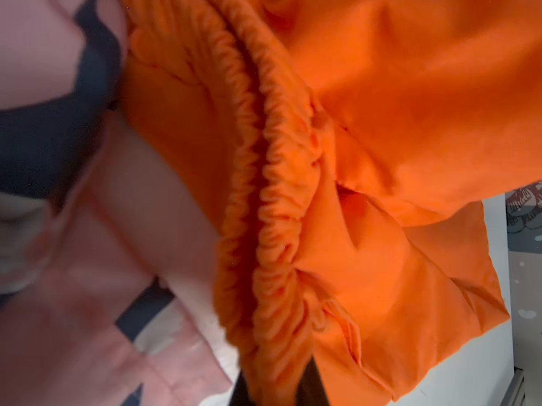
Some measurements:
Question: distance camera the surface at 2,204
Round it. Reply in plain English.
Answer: Close to 8 cm.

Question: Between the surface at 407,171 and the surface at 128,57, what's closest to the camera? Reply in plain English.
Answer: The surface at 128,57 is in front.

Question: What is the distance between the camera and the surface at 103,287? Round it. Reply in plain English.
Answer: It's roughly 11 cm from the lens.

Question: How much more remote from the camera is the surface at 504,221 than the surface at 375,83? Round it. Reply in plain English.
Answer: by 40 cm

